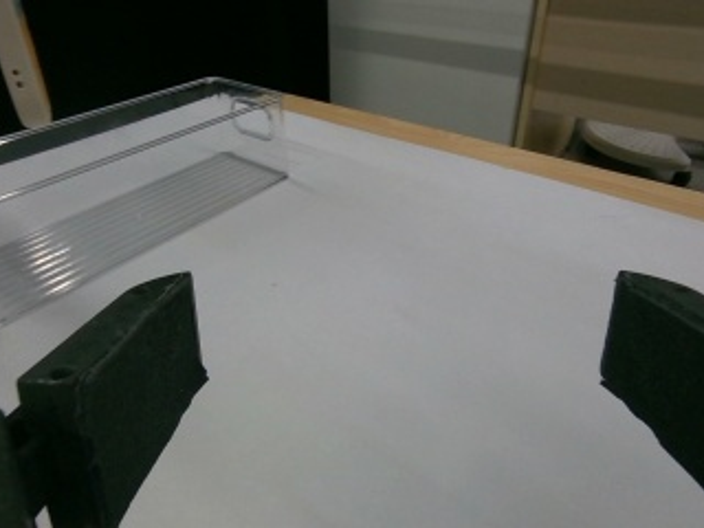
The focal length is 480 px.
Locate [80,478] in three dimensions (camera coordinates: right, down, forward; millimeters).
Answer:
(-36, 28, 63)

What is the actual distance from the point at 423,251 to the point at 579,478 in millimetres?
173

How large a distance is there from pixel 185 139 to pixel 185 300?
0.28 metres

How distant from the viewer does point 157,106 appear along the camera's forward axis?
1.326 feet

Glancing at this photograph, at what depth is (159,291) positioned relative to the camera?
0.09 metres

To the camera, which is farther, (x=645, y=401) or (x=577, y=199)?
(x=577, y=199)

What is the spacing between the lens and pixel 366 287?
30.3 cm

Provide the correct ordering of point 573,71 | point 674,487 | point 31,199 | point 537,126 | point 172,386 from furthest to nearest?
point 537,126
point 573,71
point 31,199
point 674,487
point 172,386

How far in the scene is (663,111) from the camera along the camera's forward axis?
1.24 meters

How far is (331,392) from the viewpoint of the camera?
0.777ft

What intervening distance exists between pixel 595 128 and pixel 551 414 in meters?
1.92

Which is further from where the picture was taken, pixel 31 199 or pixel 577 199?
pixel 577 199

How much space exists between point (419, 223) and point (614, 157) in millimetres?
1731

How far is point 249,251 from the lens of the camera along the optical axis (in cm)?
33.9

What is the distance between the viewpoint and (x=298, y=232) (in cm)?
35.7

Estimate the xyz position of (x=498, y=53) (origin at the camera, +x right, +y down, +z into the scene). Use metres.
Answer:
(0.431, -0.618, 1.394)

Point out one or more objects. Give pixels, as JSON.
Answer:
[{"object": "clear tray", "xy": [60, 128]}]

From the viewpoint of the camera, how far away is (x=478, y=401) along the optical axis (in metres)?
0.23
